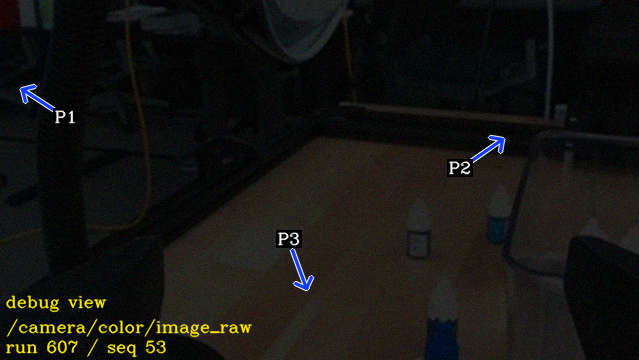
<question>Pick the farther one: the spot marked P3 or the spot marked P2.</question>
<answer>the spot marked P2</answer>
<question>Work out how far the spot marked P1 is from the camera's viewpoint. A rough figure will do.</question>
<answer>106 inches</answer>
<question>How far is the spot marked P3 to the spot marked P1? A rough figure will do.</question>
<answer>102 inches</answer>
